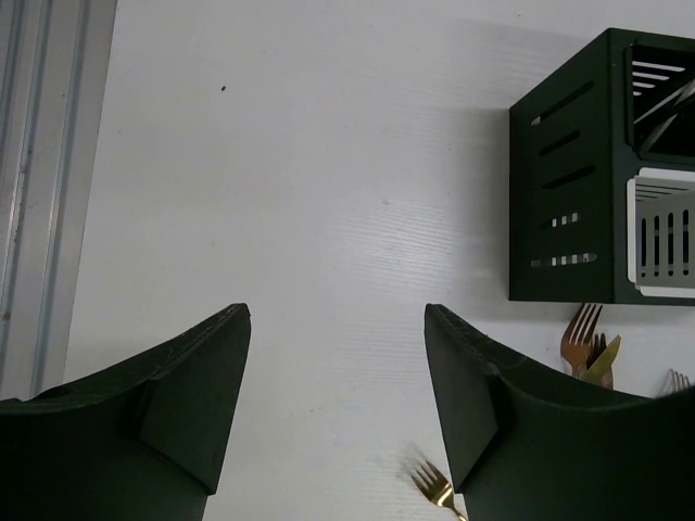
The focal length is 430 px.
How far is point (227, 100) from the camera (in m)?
0.368
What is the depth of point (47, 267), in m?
0.349
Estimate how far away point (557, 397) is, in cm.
6.6
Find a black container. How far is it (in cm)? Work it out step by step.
Pixel: (602, 136)
Edge pixels: (602, 34), (602, 302)
Size in the image = 302 - 34 = 268 px
Real size: about 18.5 cm
Depth = focal length * real size / size in the image = 430 * 18.5 / 268 = 29.7 cm
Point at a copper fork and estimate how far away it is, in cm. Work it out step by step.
Pixel: (576, 347)
Edge pixels: (564, 334), (591, 342)
Size in the image = sqrt((591 - 564)^2 + (342 - 334)^2) = 28 px
Real size: about 2.6 cm
Depth = focal length * real size / size in the image = 430 * 2.6 / 28 = 39.9 cm
